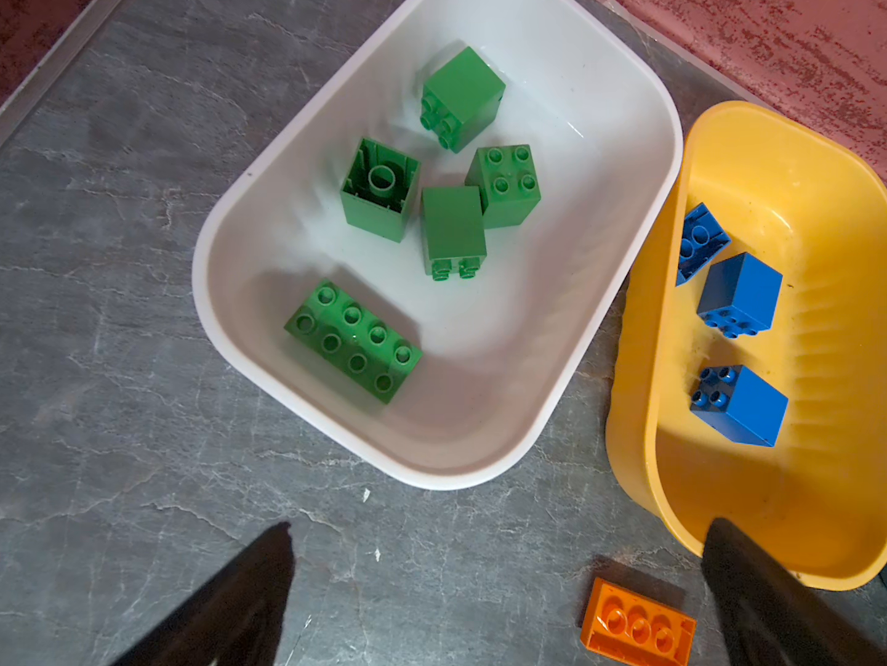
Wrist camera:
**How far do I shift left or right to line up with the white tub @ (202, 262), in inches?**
Approximately 4.6 inches to the left.

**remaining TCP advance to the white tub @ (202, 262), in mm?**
Around 95 millimetres forward.

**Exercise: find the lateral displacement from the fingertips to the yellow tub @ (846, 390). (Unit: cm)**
My estimate is 22.8 centimetres to the right.

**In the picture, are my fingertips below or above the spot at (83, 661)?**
In the picture, the fingertips are above the spot at (83, 661).

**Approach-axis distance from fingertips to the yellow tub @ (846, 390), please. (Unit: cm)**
Looks like 15.4 centimetres.

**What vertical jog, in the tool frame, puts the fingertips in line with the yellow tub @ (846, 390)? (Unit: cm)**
Move the gripper 7.8 centimetres down.

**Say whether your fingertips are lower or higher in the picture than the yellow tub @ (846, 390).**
In the picture, the fingertips appear lower than the yellow tub @ (846, 390).

